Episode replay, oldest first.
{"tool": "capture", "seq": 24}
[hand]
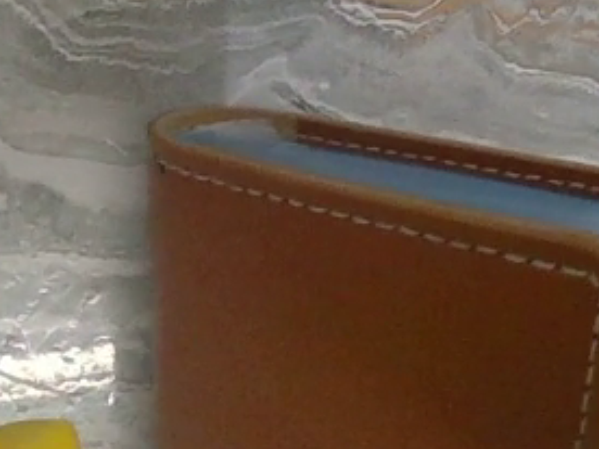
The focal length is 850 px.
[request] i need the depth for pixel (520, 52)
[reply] Roughly 16 centimetres.
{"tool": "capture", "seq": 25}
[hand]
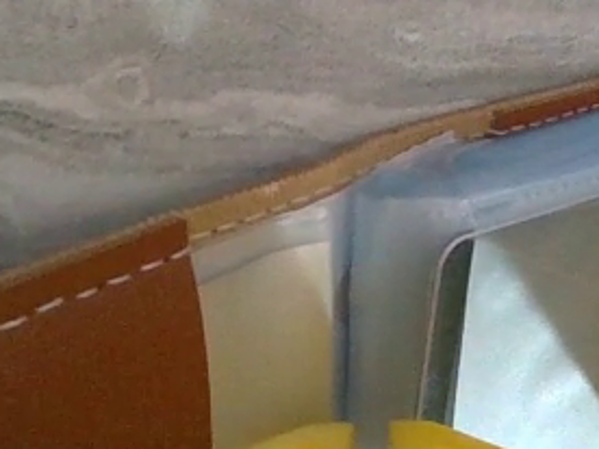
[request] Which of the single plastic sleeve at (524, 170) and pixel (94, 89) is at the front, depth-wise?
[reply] Pixel (94, 89) is closest.
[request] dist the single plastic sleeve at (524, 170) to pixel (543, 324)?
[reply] approx 2 centimetres
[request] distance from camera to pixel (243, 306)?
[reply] Close to 8 centimetres.
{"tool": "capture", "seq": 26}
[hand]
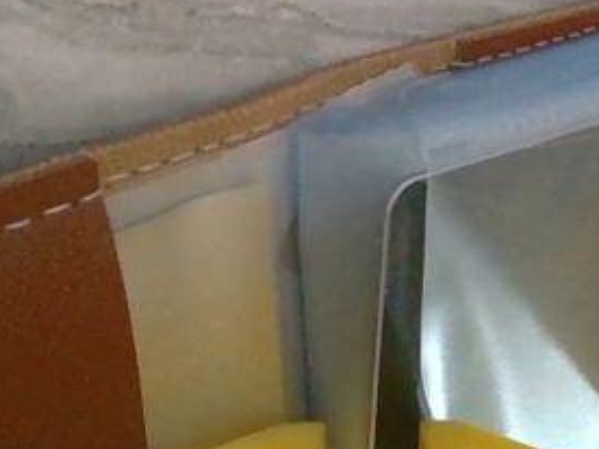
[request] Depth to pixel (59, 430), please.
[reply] Maybe 8 centimetres.
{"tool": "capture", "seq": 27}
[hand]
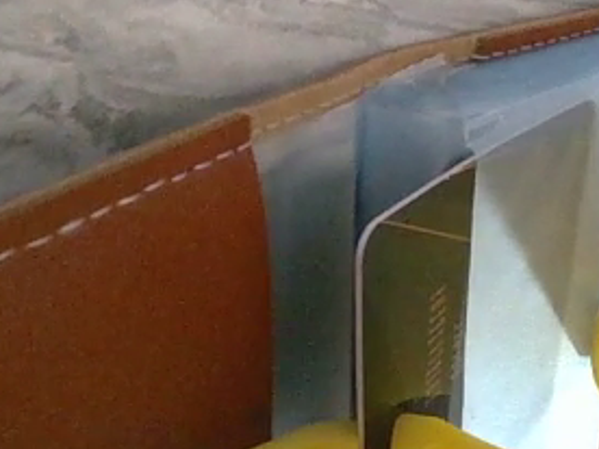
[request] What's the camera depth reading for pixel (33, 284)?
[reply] 7 centimetres, roughly.
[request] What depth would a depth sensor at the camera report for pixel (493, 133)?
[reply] Depth: 10 centimetres.
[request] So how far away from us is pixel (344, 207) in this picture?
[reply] Close to 10 centimetres.
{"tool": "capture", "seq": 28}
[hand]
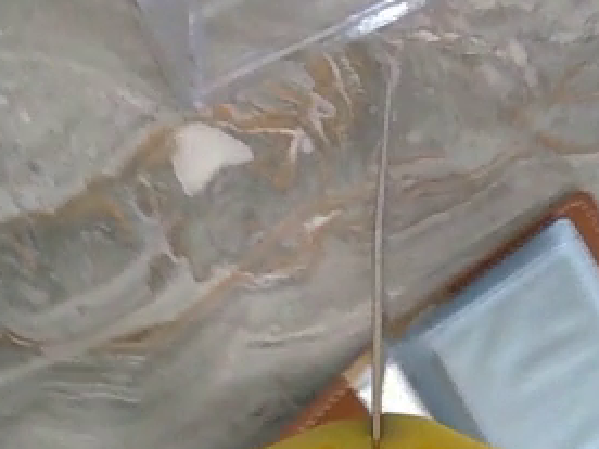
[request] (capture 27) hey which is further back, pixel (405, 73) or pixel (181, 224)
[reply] The more distant is pixel (405, 73).
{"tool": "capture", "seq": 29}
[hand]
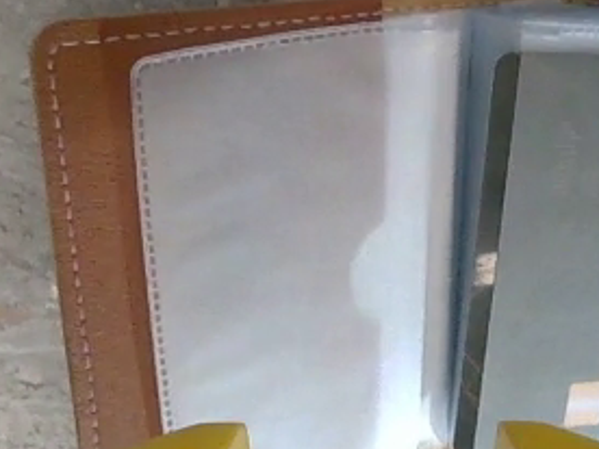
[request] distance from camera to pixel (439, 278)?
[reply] Approximately 17 centimetres.
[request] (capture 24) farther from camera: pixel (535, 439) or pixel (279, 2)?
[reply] That's pixel (279, 2).
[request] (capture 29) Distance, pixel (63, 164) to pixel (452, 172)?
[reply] Close to 7 centimetres.
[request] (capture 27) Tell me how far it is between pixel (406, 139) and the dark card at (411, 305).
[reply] My estimate is 2 centimetres.
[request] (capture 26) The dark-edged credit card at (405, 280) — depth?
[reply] Roughly 9 centimetres.
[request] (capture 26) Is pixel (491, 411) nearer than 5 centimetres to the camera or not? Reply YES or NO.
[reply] NO
